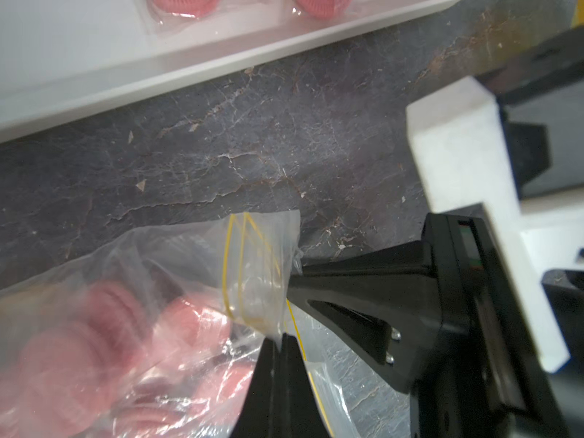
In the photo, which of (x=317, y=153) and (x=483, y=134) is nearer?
(x=483, y=134)

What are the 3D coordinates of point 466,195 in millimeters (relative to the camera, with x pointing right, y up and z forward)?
(50, 7, 74)

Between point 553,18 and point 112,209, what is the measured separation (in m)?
0.407

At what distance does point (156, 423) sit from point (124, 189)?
12.2cm

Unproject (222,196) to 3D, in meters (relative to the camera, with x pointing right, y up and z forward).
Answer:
(-0.043, 0.013, 0.147)

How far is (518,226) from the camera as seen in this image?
0.073 metres

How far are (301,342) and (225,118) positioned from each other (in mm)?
151

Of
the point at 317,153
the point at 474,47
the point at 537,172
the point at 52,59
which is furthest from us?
the point at 474,47

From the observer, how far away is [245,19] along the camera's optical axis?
0.448 feet

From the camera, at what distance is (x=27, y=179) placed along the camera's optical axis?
0.364 feet

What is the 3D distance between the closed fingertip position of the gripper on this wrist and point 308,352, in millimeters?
99

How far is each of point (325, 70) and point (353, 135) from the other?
4.5 centimetres

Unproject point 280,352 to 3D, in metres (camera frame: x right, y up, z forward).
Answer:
(-0.004, -0.042, 0.084)

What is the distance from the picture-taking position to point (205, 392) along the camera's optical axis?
14.3 centimetres

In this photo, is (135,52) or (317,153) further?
(317,153)

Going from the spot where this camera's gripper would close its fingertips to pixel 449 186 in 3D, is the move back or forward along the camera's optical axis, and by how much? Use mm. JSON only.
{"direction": "back", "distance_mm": 22}

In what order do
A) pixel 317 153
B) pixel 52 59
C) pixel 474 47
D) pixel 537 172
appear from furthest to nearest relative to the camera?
pixel 474 47
pixel 317 153
pixel 52 59
pixel 537 172

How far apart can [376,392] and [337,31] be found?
25.7 centimetres

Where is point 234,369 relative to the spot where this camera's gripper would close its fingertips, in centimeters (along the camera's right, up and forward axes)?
(-2.9, -3.7, 5.1)

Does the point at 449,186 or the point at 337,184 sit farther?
the point at 337,184

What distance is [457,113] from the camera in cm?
6.8

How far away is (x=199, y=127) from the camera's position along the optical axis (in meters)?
0.138

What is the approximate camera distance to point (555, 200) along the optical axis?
0.220 feet

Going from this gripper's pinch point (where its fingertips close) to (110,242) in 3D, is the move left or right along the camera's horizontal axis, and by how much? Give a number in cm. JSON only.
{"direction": "left", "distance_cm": 9.3}

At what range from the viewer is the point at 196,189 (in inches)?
5.55

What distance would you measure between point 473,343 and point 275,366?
85 millimetres

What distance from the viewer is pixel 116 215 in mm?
127
